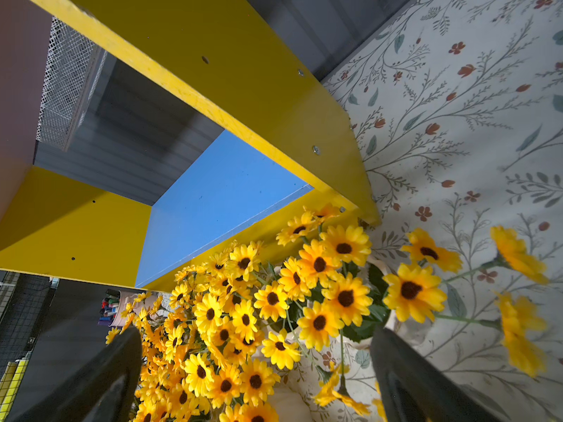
What's the camera depth reading for the blue board at pixel [225, 204]?
Options: 0.092 m | 0.048 m | 0.341 m | 0.177 m
0.341 m
Can you estimate how far the blue board at pixel [225, 204] is from the point at [323, 392]?
Options: 0.138 m | 0.235 m | 0.400 m
0.235 m
Tell me the distance between the point at [165, 237] and the point at [274, 203].
Options: 0.490 m | 0.203 m | 0.761 m | 0.315 m
0.315 m
Would the point at [302, 87] be farther from the viewpoint than the point at [323, 392]?
Options: Yes | No
Yes
Judging by depth only, is the point at [274, 203] nearer to the viewer than the point at [372, 50]?
Options: Yes | No
Yes
